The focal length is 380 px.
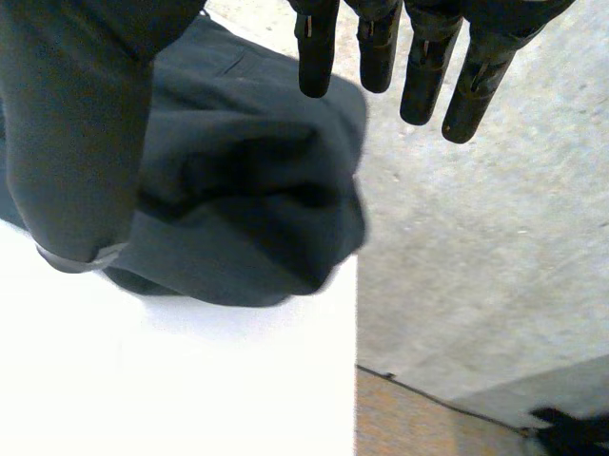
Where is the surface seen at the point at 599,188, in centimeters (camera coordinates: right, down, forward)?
(49.4, -6.0, 61.6)

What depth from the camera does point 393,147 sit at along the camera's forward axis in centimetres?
61.8

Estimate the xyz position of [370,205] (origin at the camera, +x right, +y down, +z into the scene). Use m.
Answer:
(0.130, -0.036, 0.705)

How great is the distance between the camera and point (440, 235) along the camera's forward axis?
727mm

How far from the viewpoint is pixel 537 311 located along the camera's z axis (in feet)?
2.771

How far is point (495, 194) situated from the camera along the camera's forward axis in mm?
648

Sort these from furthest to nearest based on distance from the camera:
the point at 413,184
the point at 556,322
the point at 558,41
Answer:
the point at 556,322 → the point at 413,184 → the point at 558,41

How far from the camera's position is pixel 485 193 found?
0.649 m

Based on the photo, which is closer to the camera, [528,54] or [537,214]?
[528,54]

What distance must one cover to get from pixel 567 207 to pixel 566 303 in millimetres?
283

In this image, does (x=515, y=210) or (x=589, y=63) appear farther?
(x=515, y=210)

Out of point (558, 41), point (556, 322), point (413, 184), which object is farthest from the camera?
point (556, 322)

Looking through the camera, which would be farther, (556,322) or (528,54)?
(556,322)

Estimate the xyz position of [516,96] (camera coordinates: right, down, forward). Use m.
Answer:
(0.314, -0.188, 0.543)

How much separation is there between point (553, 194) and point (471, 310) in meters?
0.350

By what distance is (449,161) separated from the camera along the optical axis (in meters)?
0.620

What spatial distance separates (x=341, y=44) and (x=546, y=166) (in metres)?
0.386

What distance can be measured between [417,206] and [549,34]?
0.317 metres

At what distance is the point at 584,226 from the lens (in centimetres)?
66.5

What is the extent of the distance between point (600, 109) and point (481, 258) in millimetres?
327

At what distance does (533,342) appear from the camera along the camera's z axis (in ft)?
3.053

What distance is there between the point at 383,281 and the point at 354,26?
0.533m

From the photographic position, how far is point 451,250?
29.58 inches
